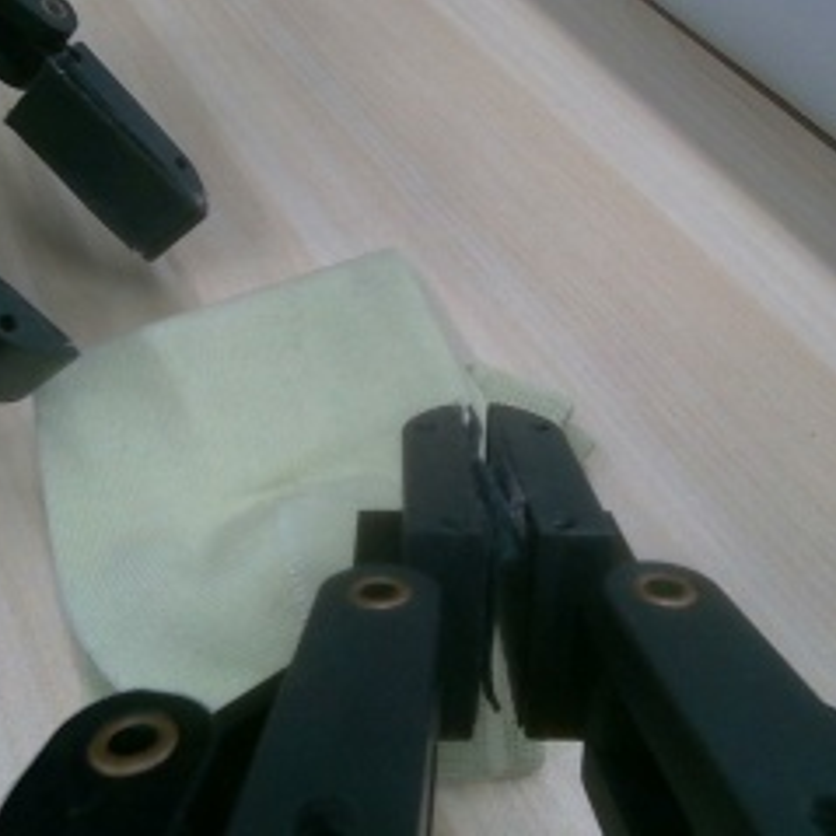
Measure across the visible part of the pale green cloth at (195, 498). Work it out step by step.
True size ~ 9.1 cm
Opposite edges: (68, 609), (425, 300)
Size in the image = sqrt((425 - 68)**2 + (609 - 300)**2) = 472 px
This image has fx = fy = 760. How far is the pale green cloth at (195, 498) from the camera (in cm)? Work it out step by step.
Distance = focal length * true size / size in the image = 760 * 9.1 / 472 = 14.7 cm
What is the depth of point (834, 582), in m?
0.141
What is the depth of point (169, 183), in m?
0.157
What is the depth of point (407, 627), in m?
0.061
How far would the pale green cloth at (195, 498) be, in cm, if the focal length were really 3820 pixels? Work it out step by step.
Distance = focal length * true size / size in the image = 3820 * 9.1 / 472 = 73.6 cm
